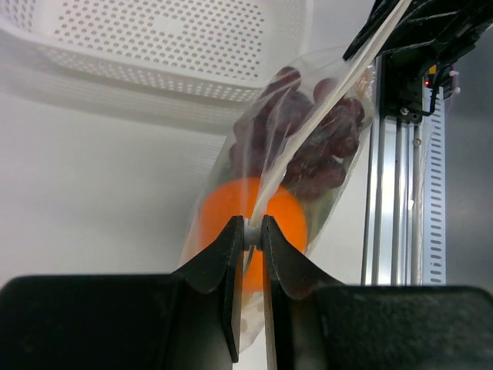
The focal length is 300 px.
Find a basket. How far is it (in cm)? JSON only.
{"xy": [218, 49], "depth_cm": 42.5}
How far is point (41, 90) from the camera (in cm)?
36.3
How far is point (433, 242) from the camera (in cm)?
43.9
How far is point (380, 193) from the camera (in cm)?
43.8
